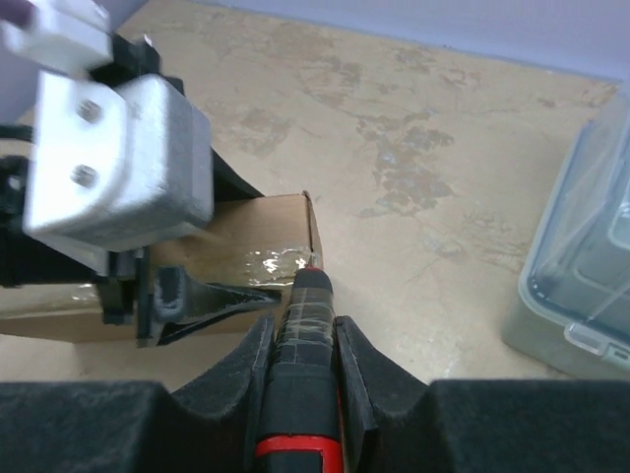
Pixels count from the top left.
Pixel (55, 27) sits 10.6 cm from the camera.
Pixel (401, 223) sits 48.5 cm from the camera.
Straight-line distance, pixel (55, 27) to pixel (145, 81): 2.4 cm.
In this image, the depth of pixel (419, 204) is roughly 49.7 cm.
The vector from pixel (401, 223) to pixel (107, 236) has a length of 39.4 cm.
